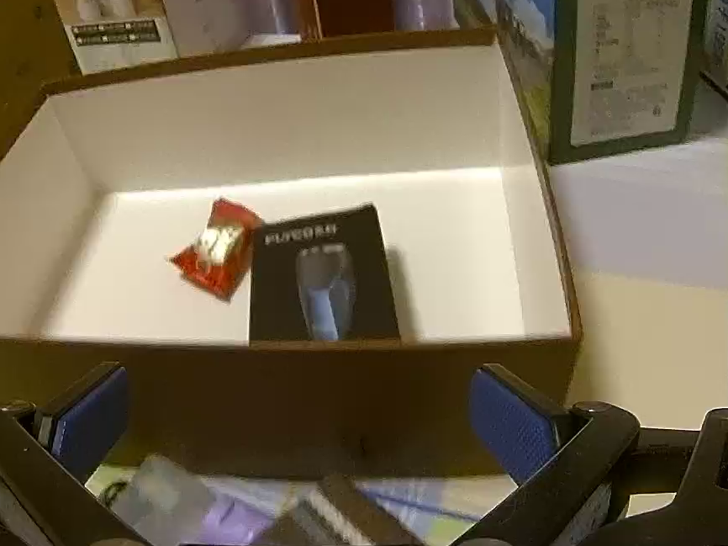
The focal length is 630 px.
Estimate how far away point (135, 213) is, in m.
0.499
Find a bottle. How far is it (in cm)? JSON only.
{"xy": [168, 490], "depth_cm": 28.4}
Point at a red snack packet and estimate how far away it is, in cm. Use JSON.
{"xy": [218, 251], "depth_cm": 41.4}
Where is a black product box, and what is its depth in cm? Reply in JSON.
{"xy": [325, 276], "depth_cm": 34.9}
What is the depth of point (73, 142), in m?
0.486
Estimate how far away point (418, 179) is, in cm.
46.2
